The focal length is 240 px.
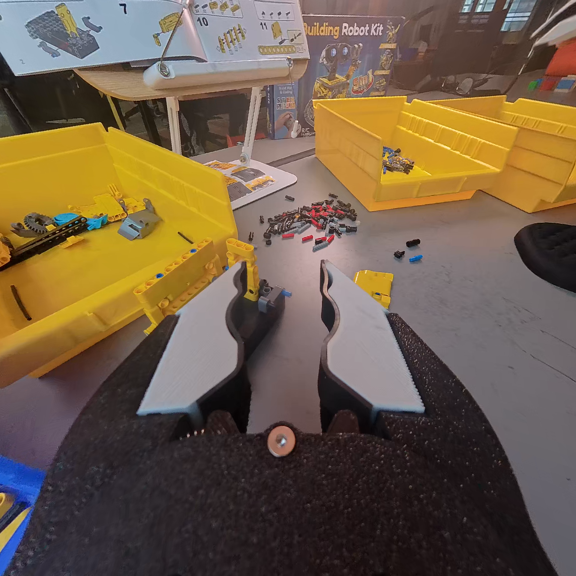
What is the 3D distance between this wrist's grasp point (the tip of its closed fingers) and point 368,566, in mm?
129

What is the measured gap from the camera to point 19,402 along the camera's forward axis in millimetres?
178

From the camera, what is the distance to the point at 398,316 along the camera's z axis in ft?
0.306

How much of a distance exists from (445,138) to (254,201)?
36.4cm

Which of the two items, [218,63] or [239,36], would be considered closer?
[218,63]

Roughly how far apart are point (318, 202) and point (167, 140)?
8.077 feet

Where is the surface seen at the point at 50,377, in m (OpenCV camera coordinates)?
(-0.187, 0.071, 0.191)

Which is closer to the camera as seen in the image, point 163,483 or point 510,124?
point 163,483

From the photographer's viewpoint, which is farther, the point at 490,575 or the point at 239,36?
the point at 239,36

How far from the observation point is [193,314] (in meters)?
0.093

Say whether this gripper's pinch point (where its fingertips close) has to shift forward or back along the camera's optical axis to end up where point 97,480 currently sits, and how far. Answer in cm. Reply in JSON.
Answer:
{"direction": "back", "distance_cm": 10.3}

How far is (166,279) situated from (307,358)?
4.96 inches

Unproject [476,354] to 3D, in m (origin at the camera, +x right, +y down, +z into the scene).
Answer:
(0.161, 0.057, 0.207)

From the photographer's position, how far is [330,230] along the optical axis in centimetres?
33.1

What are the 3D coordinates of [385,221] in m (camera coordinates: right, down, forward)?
(0.145, -0.099, 0.358)

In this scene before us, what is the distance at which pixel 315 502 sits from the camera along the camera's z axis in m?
0.043

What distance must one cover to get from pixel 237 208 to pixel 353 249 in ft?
0.641

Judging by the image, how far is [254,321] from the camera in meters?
0.200

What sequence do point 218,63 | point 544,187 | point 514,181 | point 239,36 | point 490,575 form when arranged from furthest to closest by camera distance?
point 514,181 → point 544,187 → point 239,36 → point 218,63 → point 490,575

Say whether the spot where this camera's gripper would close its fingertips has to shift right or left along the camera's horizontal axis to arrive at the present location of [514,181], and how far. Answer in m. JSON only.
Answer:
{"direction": "right", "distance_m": 0.352}

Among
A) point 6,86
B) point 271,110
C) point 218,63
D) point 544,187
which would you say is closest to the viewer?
point 218,63

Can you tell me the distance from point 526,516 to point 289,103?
743 millimetres

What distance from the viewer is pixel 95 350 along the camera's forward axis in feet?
0.679

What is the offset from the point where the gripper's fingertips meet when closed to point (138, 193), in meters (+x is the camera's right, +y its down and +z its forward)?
(-0.223, -0.127, 0.208)

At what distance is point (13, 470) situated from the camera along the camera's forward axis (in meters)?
0.085

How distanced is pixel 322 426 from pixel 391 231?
274 millimetres

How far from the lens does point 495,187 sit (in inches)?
15.95
